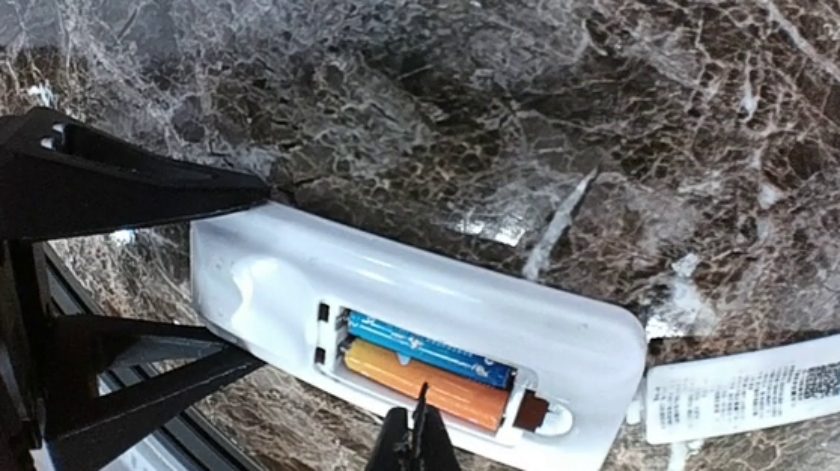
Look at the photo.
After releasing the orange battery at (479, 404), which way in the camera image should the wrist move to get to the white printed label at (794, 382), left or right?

right

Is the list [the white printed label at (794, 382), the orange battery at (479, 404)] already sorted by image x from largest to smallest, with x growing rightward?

yes

